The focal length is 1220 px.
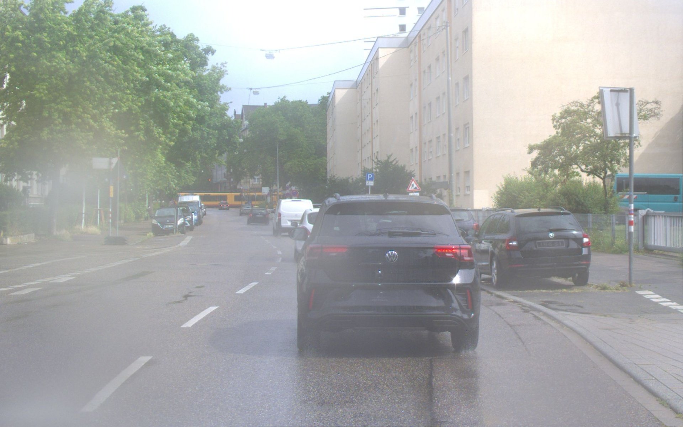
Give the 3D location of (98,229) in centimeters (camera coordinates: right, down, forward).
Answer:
(-1196, 99, 6043)

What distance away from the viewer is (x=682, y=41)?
226 feet

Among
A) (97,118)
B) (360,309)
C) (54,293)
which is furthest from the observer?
(97,118)

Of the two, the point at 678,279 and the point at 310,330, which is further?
the point at 678,279

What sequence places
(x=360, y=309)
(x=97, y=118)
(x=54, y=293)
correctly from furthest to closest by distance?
1. (x=97, y=118)
2. (x=54, y=293)
3. (x=360, y=309)

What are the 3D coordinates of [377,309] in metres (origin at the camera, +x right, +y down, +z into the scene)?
(0.34, 0.89, 10.90)

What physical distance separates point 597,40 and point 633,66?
98.5 inches

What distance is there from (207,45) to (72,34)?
28.6 metres

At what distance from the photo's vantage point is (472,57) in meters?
72.8

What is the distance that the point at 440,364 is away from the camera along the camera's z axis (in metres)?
10.9

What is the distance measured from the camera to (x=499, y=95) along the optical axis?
68590 mm

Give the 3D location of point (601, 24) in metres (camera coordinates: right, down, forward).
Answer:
(14.78, -10.38, 68.76)

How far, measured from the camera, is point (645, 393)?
9141 millimetres

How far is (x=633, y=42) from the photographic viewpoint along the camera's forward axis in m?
68.8

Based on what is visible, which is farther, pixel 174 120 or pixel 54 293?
pixel 174 120

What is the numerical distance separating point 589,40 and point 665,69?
4647 millimetres

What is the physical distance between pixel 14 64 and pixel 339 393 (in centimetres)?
4218

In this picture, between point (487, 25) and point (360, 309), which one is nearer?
point (360, 309)

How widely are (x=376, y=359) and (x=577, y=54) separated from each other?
60.1m

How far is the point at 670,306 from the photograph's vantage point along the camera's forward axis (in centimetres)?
1766

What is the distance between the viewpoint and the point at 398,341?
10.9 metres

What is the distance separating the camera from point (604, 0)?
226 ft

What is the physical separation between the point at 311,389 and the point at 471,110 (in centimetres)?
6411
